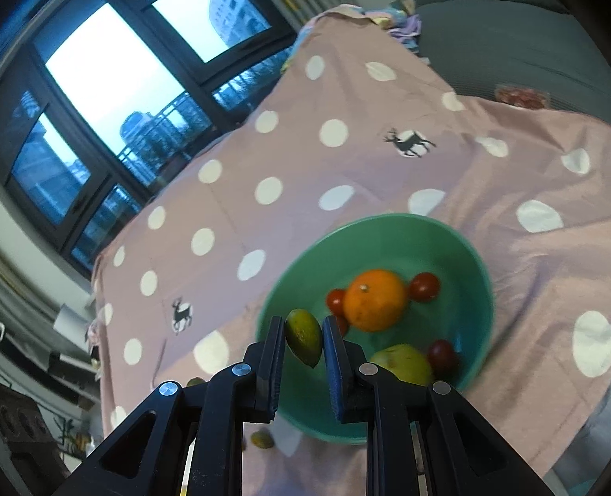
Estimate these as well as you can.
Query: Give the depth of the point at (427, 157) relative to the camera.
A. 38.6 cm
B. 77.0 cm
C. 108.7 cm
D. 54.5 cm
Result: A
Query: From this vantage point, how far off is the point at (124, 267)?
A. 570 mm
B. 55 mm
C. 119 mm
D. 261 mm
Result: A
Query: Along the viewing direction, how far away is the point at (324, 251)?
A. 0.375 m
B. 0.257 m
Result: B
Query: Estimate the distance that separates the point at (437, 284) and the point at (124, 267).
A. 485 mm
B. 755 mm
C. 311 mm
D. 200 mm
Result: B
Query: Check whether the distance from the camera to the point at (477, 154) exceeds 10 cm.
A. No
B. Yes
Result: B
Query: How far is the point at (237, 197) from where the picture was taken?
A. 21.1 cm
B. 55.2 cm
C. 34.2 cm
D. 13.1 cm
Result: B
